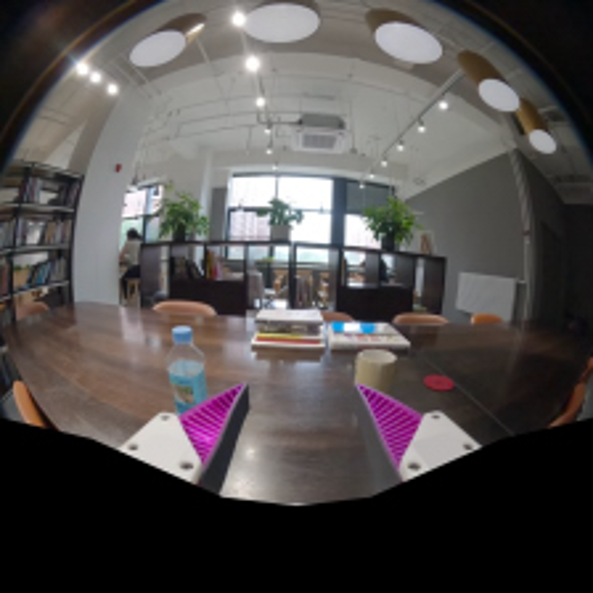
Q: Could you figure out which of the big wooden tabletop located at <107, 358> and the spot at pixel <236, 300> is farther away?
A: spot at pixel <236, 300>
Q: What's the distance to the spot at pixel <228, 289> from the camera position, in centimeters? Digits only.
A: 188.5
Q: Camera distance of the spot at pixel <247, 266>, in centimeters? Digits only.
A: 188.6
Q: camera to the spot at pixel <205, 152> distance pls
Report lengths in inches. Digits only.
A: 202.1
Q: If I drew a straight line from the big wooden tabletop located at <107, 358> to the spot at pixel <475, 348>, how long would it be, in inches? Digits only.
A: 50.4
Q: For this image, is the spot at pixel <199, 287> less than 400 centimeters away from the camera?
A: Yes
